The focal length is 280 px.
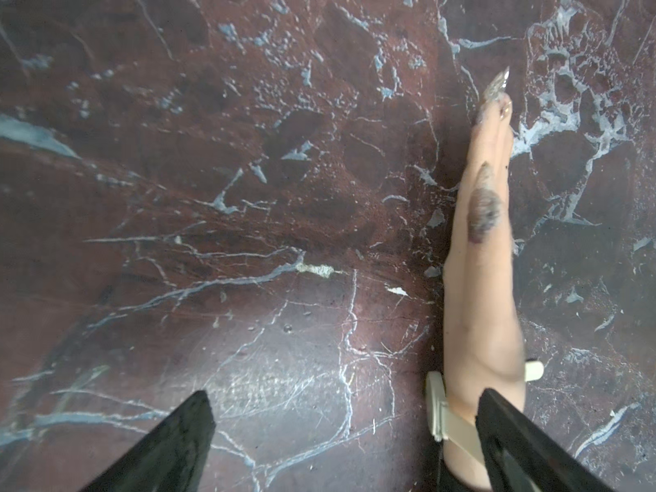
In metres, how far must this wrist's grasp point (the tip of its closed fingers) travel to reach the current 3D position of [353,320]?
0.064

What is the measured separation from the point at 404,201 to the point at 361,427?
130 mm

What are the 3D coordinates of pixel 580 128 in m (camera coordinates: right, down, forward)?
(0.204, -0.089, 0.210)

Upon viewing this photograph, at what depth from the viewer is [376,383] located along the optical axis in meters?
0.166

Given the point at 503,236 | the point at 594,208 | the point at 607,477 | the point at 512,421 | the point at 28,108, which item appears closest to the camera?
the point at 512,421

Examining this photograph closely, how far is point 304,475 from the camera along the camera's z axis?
6.14 inches

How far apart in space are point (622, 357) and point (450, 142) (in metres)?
0.296

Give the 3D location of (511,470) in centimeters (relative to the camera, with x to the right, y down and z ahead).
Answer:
(5.3, 6.1, 7.7)

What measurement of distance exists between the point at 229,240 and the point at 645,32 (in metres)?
0.385

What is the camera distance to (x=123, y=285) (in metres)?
0.120

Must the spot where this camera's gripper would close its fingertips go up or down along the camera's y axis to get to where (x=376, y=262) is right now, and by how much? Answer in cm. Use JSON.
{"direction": "up", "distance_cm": 4.1}

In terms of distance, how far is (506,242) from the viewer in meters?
0.144

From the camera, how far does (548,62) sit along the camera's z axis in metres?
0.192

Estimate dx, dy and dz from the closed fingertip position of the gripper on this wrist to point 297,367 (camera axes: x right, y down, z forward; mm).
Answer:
(-21, 10, 53)

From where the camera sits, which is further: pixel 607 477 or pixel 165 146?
pixel 607 477

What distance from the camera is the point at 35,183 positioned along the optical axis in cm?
10.8

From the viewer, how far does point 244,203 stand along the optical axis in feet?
0.434

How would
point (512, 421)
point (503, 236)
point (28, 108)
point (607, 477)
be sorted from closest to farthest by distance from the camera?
point (512, 421), point (28, 108), point (503, 236), point (607, 477)

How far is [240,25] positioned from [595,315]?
0.344 m

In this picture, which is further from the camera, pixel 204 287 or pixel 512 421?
pixel 204 287

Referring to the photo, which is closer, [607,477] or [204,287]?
[204,287]

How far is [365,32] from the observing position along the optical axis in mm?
144

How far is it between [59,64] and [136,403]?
12.9cm

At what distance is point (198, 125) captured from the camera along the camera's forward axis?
0.123 m

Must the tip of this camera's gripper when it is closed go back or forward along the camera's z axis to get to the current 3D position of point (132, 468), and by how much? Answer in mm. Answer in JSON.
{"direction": "back", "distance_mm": 30}

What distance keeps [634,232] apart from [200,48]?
38.2 centimetres

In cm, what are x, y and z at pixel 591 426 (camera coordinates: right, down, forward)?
(25.8, 16.6, 25.6)
